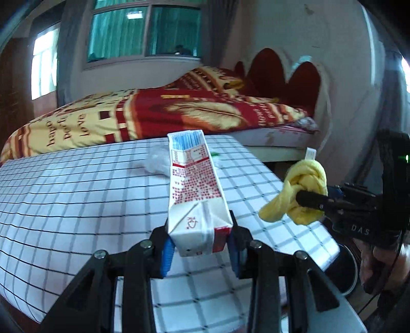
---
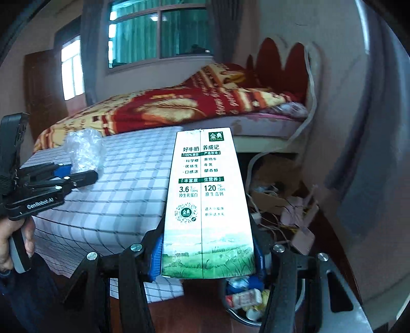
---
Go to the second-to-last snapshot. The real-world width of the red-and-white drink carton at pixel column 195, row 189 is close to 3.4 cm.
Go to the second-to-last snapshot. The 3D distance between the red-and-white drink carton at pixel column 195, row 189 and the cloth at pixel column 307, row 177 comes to 14.2 cm.
